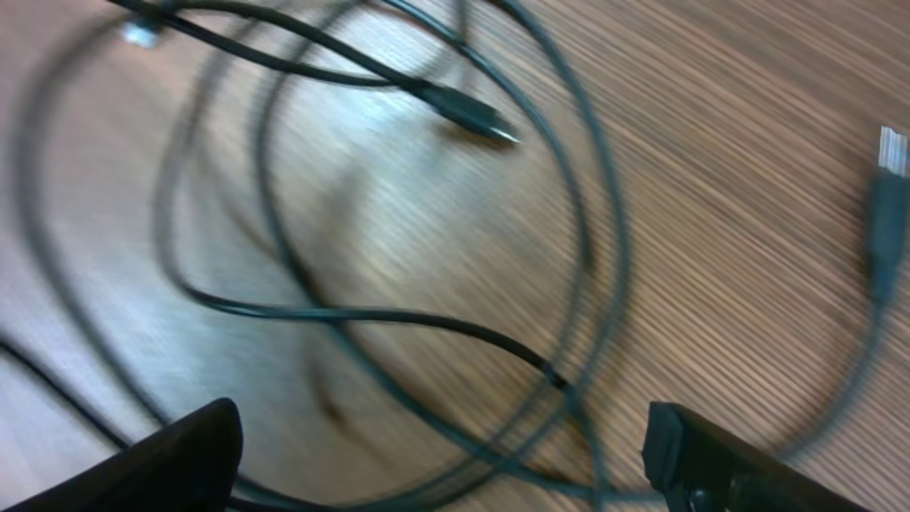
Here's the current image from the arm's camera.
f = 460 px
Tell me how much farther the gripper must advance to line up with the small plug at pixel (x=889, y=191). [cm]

Approx. 5.4 cm.

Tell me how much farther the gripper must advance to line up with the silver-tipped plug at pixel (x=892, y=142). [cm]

Approx. 7.0 cm.

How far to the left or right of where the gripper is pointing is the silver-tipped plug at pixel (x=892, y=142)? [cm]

For the silver-tipped plug at pixel (x=892, y=142): 13.4 cm right.

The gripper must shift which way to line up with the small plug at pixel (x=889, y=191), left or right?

Right, as far as I can tell.

